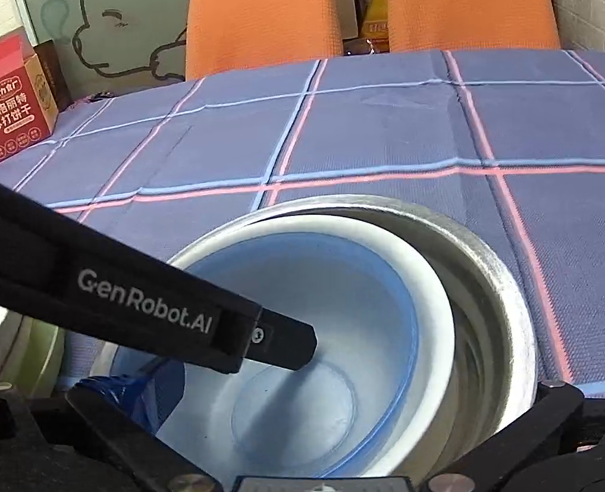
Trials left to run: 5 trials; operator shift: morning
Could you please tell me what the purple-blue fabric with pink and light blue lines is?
A checked tablecloth

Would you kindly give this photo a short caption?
Nested bowls on a checked tablecloth

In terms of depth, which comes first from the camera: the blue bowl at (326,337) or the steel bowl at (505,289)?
The steel bowl

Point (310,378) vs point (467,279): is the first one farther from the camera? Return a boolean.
True

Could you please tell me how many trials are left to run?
5 trials

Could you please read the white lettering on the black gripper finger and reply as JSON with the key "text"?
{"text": "GenRobot.AI"}

